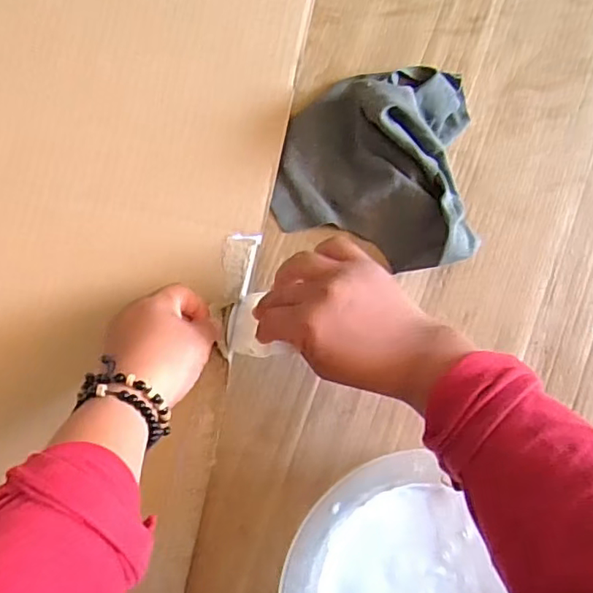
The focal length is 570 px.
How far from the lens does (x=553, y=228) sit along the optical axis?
479 mm

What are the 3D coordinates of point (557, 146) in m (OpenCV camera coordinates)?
(0.224, -0.129, 0.486)

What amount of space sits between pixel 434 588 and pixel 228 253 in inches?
12.16

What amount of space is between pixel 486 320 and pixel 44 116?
1.329ft

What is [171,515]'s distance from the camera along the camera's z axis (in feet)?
1.415

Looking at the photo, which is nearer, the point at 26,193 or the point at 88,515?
the point at 88,515

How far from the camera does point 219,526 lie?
17.24 inches

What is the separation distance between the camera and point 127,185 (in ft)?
1.549

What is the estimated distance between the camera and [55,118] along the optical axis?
47.3 centimetres

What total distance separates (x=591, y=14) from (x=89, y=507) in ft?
1.806

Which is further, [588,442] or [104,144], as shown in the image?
[104,144]

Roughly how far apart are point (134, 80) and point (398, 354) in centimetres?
32.6

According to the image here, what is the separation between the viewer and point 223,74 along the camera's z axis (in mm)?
484

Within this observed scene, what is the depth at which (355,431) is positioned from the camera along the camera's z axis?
45.7 centimetres

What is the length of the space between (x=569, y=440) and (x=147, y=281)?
1.066 feet

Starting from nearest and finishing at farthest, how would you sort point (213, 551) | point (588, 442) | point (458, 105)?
point (588, 442) < point (213, 551) < point (458, 105)

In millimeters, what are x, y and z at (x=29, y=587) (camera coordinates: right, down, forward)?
(-106, 115, 224)

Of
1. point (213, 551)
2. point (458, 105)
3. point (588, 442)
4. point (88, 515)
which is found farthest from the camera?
point (458, 105)

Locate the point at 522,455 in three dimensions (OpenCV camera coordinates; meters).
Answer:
(0.122, 0.086, 0.305)

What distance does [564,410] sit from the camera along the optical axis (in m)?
0.314

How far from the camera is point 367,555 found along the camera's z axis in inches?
17.39

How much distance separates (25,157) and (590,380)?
500 millimetres
